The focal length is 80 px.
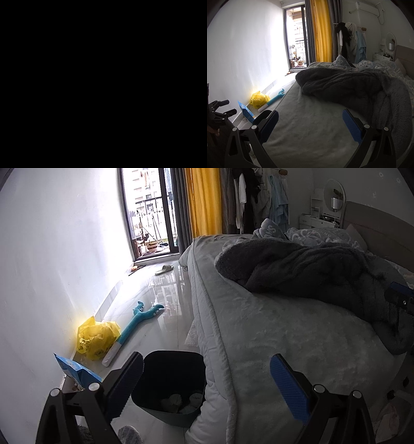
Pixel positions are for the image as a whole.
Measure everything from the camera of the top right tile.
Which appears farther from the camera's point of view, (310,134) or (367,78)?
(367,78)

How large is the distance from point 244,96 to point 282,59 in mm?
1492

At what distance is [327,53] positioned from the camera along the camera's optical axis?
1.892 meters

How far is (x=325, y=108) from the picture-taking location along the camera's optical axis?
389 mm

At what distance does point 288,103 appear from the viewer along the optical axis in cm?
42.5

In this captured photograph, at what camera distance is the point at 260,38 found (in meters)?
1.093

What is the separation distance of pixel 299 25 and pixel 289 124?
3.415m

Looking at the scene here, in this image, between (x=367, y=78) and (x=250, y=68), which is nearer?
(x=367, y=78)

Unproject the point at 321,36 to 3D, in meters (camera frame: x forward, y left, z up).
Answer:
(1.675, -0.289, 1.263)

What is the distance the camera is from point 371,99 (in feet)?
0.971

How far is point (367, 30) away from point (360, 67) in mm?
1872

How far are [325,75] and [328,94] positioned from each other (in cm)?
13.4

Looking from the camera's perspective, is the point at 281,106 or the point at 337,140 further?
the point at 281,106

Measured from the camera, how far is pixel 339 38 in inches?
57.44

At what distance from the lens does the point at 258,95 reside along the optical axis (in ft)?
3.423

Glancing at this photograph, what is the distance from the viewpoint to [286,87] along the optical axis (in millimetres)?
1604

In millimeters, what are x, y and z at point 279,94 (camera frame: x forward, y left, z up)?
(1254, 525, -129)
